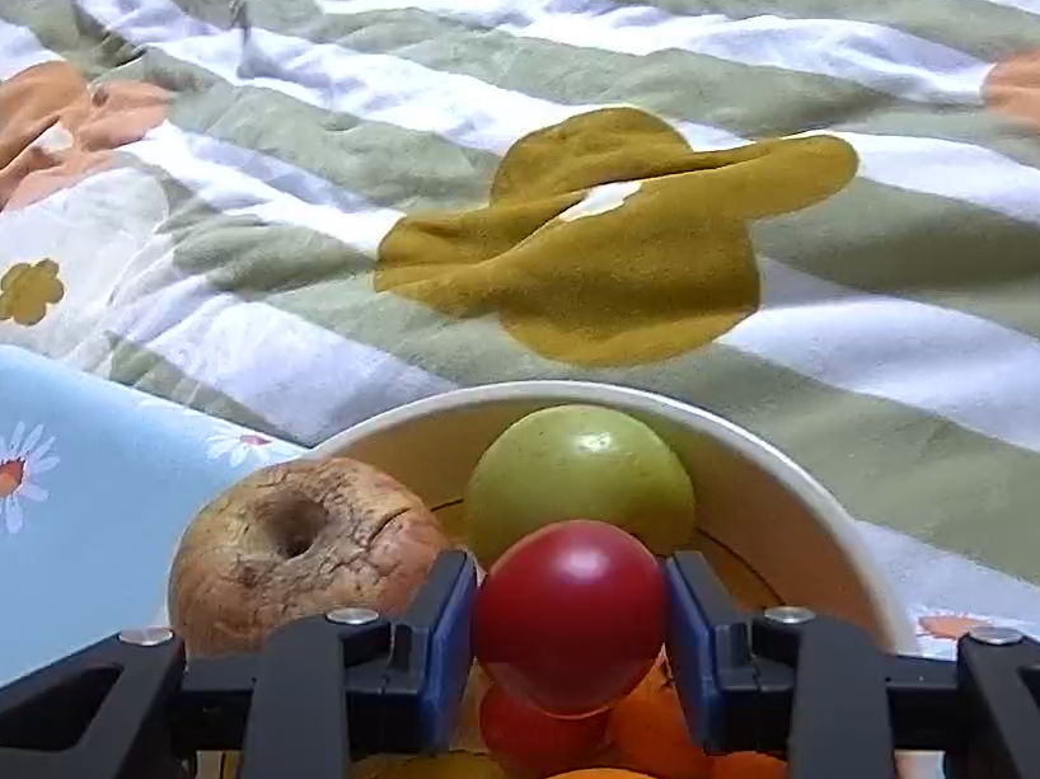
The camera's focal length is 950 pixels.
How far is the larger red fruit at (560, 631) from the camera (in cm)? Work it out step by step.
True size: about 2.9 cm
Opposite edges: (518, 695), (626, 533)
Apparent size = sqrt((626 - 518)^2 + (695 - 533)^2) = 195 px
Depth = focal length * true size / apparent size = 950 * 2.9 / 195 = 14.1 cm
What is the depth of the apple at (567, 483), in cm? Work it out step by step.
True size: about 5.5 cm
Opposite edges: (467, 489), (688, 476)
Apparent size = sqrt((688 - 467)^2 + (489 - 476)^2) = 221 px
Depth = focal length * true size / apparent size = 950 * 5.5 / 221 = 23.6 cm
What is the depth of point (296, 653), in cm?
9.1
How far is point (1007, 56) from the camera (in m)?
0.63
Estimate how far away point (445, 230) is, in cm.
64.3
